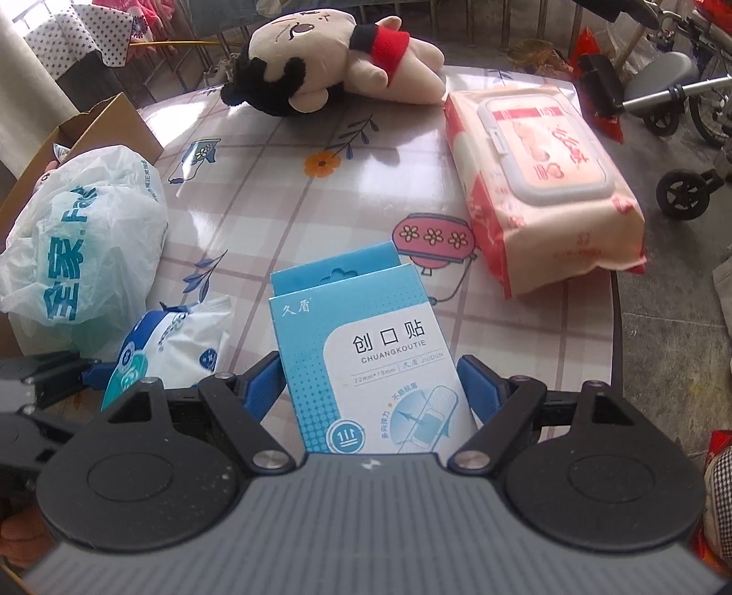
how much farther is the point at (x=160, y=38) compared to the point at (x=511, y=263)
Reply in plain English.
Around 107 cm deeper.
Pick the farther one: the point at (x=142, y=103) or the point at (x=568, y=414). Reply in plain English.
It's the point at (x=142, y=103).
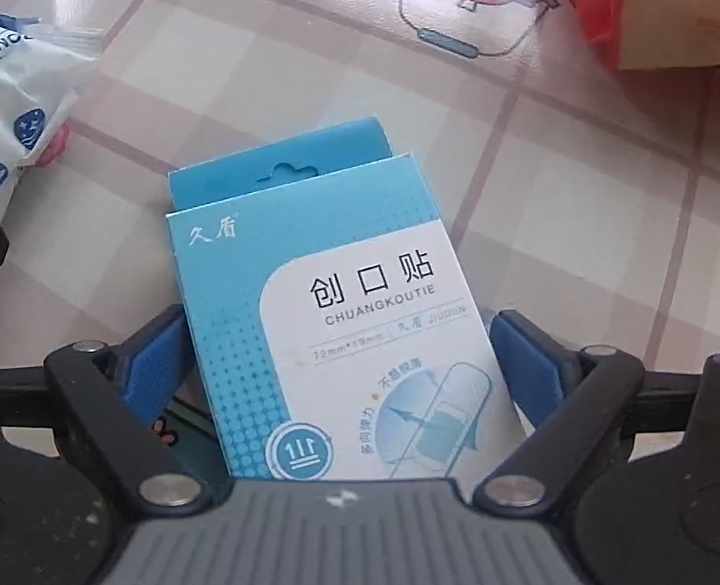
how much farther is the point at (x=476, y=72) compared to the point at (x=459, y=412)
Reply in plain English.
Around 7 cm deeper.
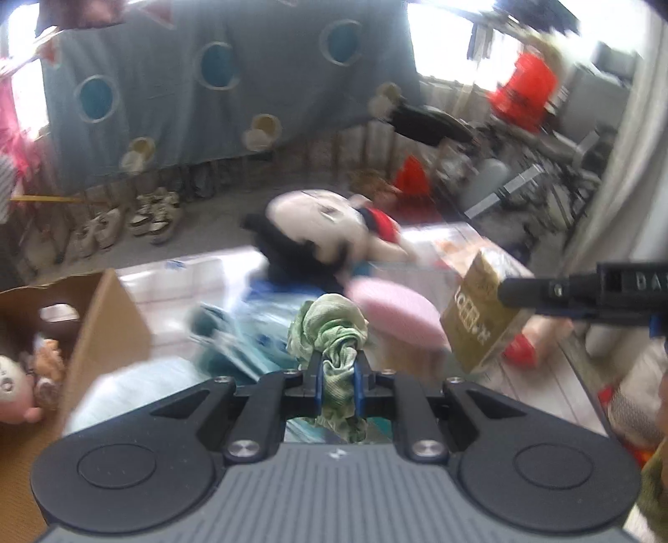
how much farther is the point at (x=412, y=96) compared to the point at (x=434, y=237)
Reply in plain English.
Around 75 cm deeper.
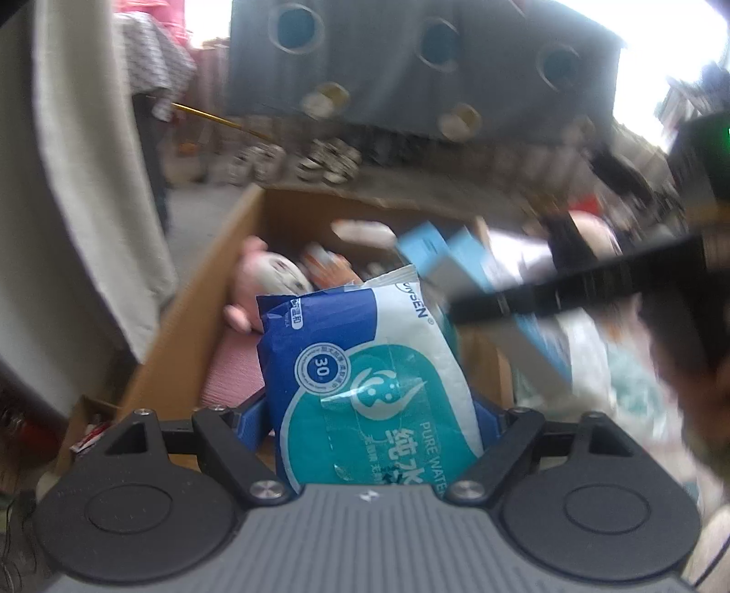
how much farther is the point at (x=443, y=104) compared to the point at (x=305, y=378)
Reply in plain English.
Around 112 cm deeper.
